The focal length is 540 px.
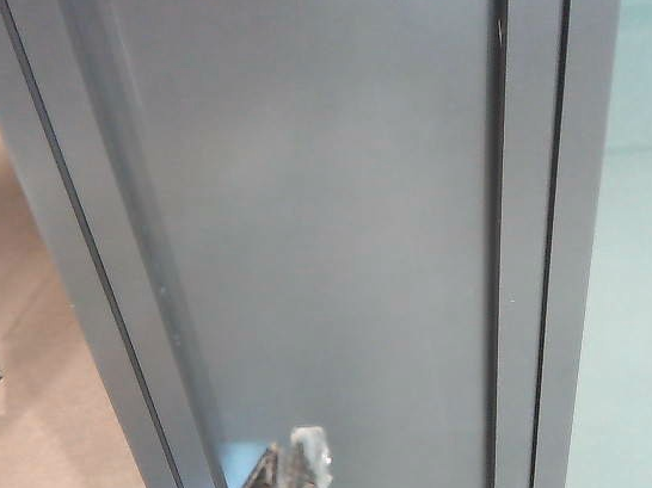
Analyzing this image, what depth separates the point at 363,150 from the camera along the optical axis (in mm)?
293

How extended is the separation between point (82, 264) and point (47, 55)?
0.360 ft

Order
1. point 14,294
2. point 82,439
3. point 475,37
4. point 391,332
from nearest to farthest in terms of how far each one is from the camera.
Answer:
point 475,37 < point 391,332 < point 82,439 < point 14,294

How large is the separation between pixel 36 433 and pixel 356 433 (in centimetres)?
134.2

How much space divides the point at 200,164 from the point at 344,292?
11.5cm

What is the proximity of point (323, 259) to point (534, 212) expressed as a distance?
0.402 feet

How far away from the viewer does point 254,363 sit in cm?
35.6

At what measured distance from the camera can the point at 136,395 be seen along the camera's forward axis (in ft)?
1.137

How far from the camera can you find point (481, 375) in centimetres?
36.0

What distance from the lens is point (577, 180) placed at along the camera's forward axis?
11.35 inches

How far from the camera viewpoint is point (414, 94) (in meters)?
0.280

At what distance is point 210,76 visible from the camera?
273mm

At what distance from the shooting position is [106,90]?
0.886ft

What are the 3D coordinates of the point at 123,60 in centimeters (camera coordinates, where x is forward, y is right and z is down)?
(26.6, -9.8, -8.9)

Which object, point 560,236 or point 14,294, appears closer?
point 560,236

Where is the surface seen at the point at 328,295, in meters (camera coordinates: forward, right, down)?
(0.334, 0.002, 0.032)

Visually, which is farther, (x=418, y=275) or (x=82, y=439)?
(x=82, y=439)

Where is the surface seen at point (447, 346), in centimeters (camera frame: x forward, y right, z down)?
(35.2, 7.9, 6.7)

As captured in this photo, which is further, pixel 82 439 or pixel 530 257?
pixel 82 439

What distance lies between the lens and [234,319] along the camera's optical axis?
340 mm

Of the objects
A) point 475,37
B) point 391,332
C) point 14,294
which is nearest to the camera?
point 475,37

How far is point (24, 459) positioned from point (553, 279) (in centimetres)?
144.1

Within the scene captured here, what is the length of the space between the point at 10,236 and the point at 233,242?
272.7cm
